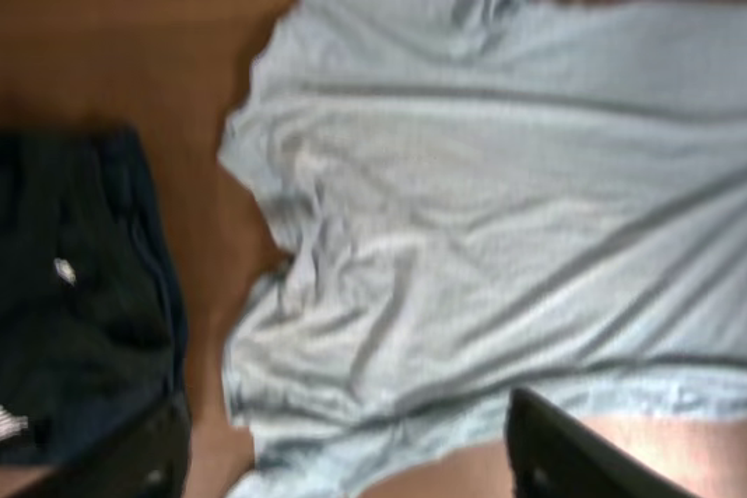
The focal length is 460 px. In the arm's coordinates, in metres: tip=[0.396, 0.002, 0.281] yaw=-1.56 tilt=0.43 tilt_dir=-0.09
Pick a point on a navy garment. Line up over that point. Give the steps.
Navy garment: pixel (24, 342)
Spot straight below the gripper: (333, 283)
Error right in the image ≈ -0.204 m
Error up in the image ≈ -0.033 m
Image right, in the arm's axes = (cos(yaw), sin(yaw)) = (cos(-1.56), sin(-1.56)) = (0.011, -1.000)
Image up, in the arm's axes = (-sin(yaw), cos(yaw)) = (1.000, 0.011)
Move = error right × image right + error up × image up = -0.204 × (0.011, -1.000) + (-0.033) × (1.000, 0.011) = (-0.035, 0.204) m
New position = tip + move = (0.396, 0.002) + (-0.035, 0.204) = (0.361, 0.206) m
Distance to move = √((-0.035)² + 0.204²) = 0.207 m
Already lined up (within 0.02 m)? 0.207 ≥ 0.02, so no
